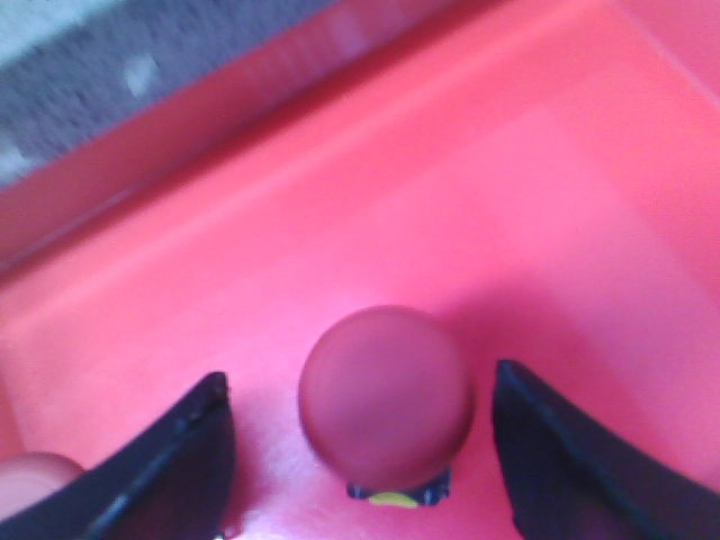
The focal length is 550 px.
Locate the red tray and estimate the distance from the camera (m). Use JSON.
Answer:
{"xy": [473, 191], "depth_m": 0.215}

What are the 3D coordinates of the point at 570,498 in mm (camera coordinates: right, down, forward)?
(30, 34, 79)

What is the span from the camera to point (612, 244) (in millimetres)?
201

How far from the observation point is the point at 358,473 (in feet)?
0.38

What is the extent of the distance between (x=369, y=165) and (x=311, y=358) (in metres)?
0.12

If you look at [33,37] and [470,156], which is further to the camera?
[470,156]

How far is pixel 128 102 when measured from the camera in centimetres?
17.7

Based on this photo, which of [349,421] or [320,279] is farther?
[320,279]

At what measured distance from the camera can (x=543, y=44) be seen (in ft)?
0.76

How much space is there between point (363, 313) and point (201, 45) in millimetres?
101

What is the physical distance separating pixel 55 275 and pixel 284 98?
0.12m

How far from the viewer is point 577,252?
0.20 m

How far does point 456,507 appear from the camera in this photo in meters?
0.18

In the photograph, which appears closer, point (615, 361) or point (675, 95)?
point (615, 361)

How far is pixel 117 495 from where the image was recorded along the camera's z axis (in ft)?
0.23

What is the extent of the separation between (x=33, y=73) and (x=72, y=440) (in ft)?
0.43

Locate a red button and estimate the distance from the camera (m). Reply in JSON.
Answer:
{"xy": [386, 395], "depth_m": 0.120}

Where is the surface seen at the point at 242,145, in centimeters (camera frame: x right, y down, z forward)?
(-4.8, -4.7, 23.4)

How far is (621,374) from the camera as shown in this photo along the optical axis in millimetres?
186
